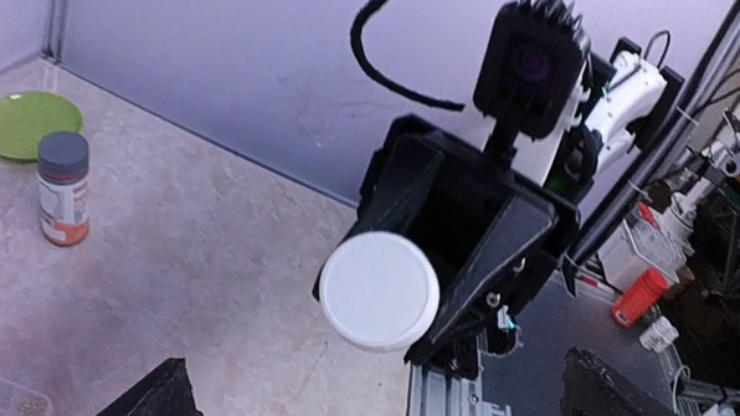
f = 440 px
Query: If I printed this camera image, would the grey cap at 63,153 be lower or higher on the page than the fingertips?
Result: higher
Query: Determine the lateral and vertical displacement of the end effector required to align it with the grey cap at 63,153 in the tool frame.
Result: left 275 millimeters, down 44 millimeters
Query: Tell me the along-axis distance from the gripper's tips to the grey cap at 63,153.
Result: 236 millimeters
